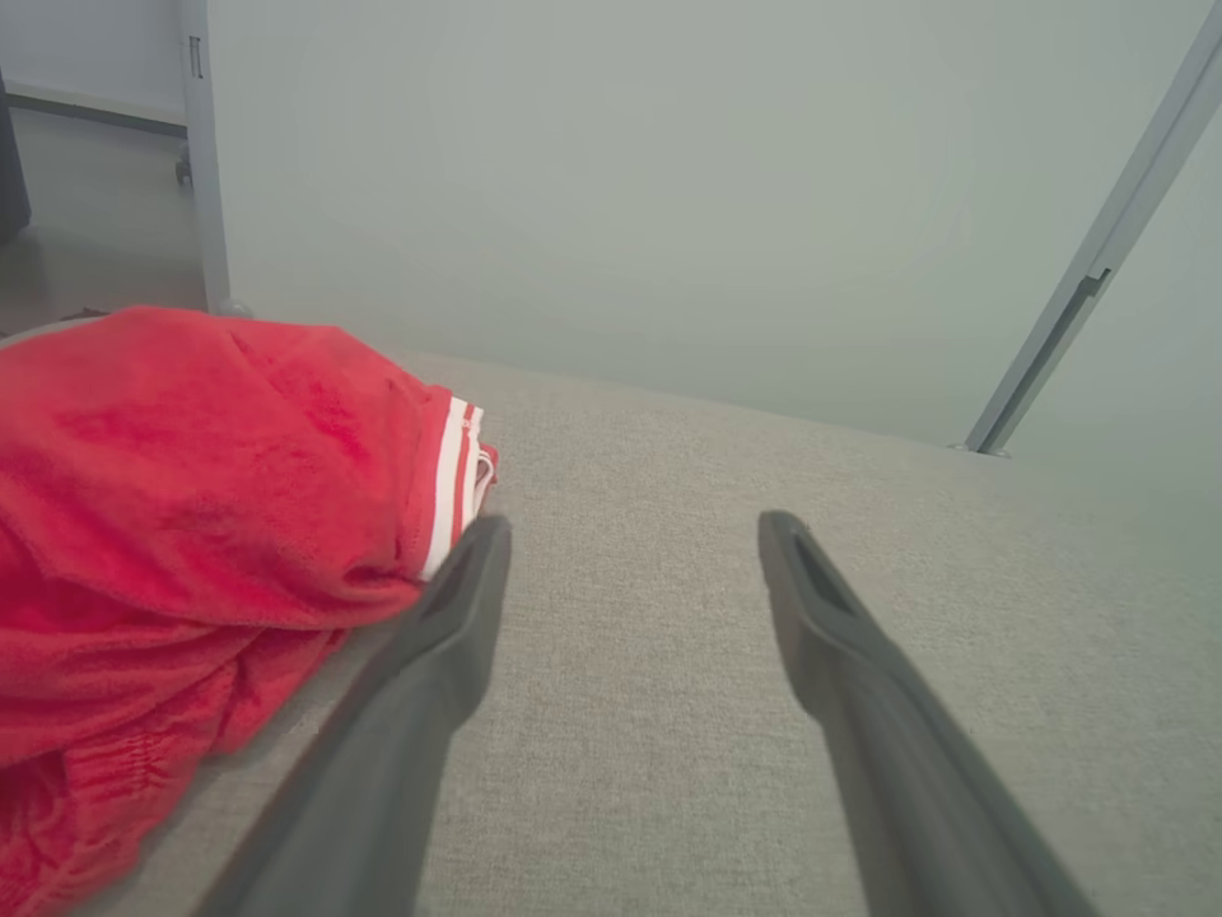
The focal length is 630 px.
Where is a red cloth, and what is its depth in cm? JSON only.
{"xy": [138, 501], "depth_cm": 15.1}
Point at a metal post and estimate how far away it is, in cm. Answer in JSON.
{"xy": [1212, 55], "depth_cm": 61.3}
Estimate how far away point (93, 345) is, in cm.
18.1
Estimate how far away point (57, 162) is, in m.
1.630
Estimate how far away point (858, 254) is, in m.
0.705
